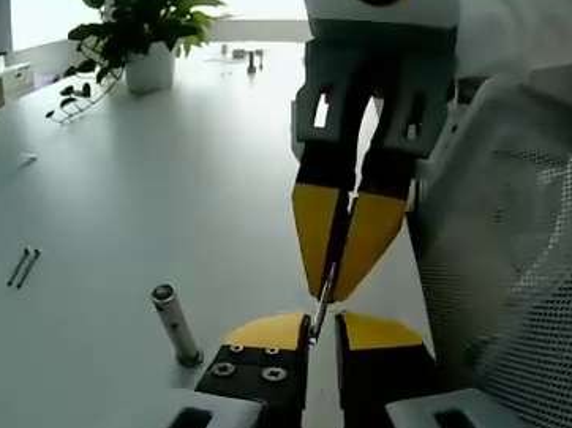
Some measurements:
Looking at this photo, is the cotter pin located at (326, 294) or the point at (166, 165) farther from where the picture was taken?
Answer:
the point at (166, 165)
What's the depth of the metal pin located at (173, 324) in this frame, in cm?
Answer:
~16.8 centimetres
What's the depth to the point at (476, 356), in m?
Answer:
~0.200 metres
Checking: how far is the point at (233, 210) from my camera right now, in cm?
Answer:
~34.0 centimetres
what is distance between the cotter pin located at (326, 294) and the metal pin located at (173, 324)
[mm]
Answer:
~90 millimetres
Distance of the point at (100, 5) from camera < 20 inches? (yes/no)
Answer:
no
